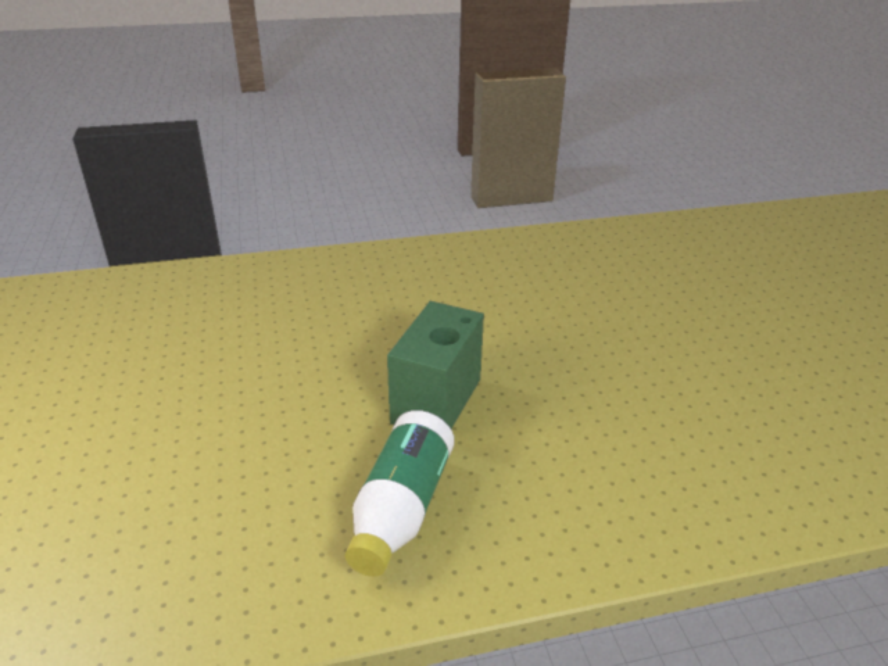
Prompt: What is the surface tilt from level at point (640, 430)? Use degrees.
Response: 0

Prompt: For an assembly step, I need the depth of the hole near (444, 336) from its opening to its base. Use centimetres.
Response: 1.5

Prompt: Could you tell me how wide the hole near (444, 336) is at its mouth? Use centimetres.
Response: 2.7

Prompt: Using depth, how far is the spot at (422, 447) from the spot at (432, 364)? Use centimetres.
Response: 7.3

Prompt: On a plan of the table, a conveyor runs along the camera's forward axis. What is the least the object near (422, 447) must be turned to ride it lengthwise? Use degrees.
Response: 16

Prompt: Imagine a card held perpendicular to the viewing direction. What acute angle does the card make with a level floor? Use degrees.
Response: 54

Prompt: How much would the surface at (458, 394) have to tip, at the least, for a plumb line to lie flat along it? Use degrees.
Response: 0

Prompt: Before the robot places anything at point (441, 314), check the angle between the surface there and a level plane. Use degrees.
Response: 0

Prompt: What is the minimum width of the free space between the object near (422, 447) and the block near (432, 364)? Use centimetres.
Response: 2.5

